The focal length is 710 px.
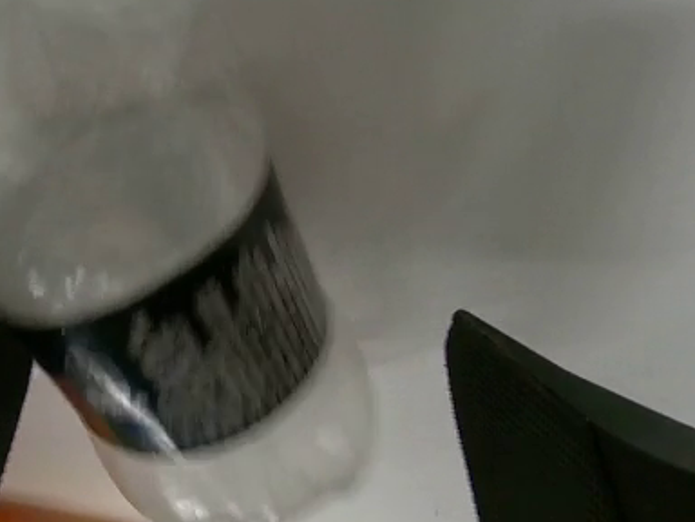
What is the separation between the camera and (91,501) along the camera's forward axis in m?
0.275

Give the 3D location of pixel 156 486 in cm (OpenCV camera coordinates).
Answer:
(-3.7, 4.4, 13.5)

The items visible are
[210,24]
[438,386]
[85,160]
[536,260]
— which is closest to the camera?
[85,160]

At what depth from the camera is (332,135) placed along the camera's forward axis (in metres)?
0.149

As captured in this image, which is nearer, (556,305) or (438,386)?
(556,305)

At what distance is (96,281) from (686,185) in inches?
4.89

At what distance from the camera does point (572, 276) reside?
0.179 metres

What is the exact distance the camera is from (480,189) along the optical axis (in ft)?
0.524

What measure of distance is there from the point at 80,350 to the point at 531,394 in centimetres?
7.0

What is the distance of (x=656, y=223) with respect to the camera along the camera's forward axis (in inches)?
6.56

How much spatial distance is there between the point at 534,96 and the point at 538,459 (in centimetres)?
7.2

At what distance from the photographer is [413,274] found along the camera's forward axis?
0.588ft

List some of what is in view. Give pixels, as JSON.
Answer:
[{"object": "dark-capped clear bottle", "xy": [123, 216]}]

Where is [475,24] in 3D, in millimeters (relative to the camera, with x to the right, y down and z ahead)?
(23, -43, 132)

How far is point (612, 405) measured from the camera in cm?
9.9

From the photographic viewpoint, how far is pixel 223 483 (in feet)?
0.445

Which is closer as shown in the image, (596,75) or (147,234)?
(147,234)
